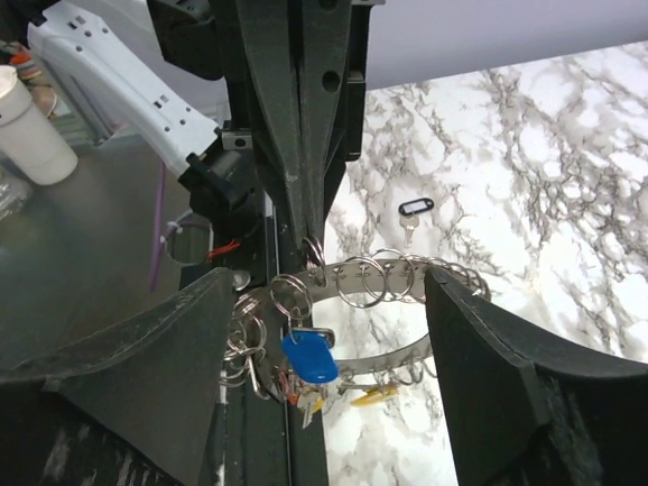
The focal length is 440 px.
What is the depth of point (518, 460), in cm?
7.0
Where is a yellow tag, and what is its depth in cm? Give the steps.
Position in the image: (378, 395)
Edge pixels: (351, 402), (397, 389)
Span in the image = sqrt((397 - 351)**2 + (402 - 389)**2) = 48 px
Actual span ~ 4.7 cm
Distance from the camera = focal length * actual span / span in the image = 440 * 4.7 / 48 = 43.1 cm
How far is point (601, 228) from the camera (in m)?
0.539
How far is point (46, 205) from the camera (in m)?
0.679
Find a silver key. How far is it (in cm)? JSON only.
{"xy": [407, 222], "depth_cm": 58.0}
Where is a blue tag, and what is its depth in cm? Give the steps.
Position in the image: (308, 354)
Edge pixels: (292, 365), (328, 347)
Span in the image = sqrt((328 - 292)**2 + (365 - 347)**2) = 40 px
Actual span ~ 2.1 cm
Distance from the camera = focal length * actual span / span in the image = 440 * 2.1 / 40 = 23.1 cm
